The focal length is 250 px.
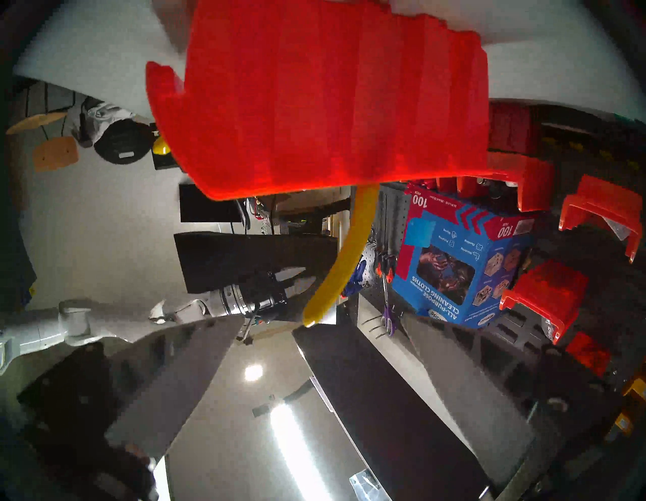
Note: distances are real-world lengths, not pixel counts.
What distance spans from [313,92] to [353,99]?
0.02 meters

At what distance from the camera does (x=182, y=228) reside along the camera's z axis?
2541 millimetres

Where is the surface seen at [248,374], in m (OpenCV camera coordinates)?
(-0.744, 1.246, 2.394)

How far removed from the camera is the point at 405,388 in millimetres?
870

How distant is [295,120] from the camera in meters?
0.09

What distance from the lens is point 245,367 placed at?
246.2cm

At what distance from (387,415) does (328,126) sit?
941 mm

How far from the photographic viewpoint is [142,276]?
251.9 cm

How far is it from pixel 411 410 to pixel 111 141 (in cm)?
243.1

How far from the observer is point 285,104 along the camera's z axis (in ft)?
0.27

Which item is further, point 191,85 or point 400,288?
point 400,288

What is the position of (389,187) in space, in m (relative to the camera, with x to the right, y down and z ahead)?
(0.216, -0.204, 0.776)

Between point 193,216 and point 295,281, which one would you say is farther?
point 193,216

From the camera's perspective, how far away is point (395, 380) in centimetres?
90.5

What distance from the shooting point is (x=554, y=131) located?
0.37 m

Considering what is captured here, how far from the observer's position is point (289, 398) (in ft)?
4.35

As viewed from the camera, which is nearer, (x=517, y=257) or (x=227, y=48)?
(x=227, y=48)

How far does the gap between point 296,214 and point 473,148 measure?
1099mm

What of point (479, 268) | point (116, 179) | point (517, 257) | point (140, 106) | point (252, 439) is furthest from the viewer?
point (116, 179)

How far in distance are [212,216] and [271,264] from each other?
5.695 ft

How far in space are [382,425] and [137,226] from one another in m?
2.75

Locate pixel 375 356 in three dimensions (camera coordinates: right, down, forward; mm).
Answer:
(223, 442, 1007)

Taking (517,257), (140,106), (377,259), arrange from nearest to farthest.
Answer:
(140,106) → (517,257) → (377,259)
